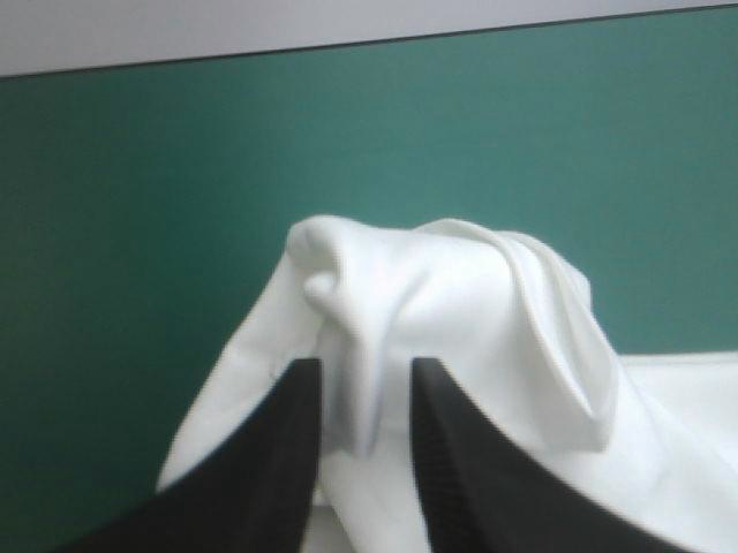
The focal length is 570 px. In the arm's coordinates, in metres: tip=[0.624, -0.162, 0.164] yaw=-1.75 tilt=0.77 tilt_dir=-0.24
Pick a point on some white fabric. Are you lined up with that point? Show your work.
White fabric: at (528, 351)
Spot straight below the gripper: (358, 430)
Error right in the image ≈ 0.049 m
Error up in the image ≈ 0.018 m
Image right, in the arm's axes = (cos(yaw), sin(yaw)) = (cos(-1.75), sin(-1.75)) = (-0.178, -0.984)
Image up, in the arm's axes = (-sin(yaw), cos(yaw)) = (0.984, -0.178)
Move = error right · image right + error up · image up = 0.049 · (-0.178, -0.984) + 0.018 · (0.984, -0.178) = (0.009, -0.051) m
New position = tip + move = (0.624, -0.162) + (0.009, -0.051) = (0.633, -0.213) m
Distance to move = √(0.009² + (-0.051)²) = 0.052 m
Lined up (within 0.02 m)? 0.052 ≥ 0.02, so no
